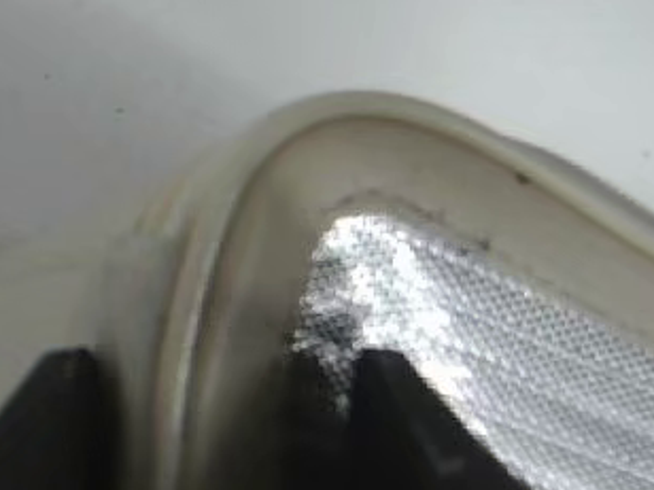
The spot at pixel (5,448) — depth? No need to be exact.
roughly 9 cm
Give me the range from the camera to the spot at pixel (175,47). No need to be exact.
roughly 27 cm
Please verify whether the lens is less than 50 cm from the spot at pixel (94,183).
yep
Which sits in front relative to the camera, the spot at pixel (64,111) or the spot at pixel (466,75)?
the spot at pixel (64,111)
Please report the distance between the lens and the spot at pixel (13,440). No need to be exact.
roughly 9 cm
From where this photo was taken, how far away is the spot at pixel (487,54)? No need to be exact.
roughly 31 cm
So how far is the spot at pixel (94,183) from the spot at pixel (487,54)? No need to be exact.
roughly 13 cm
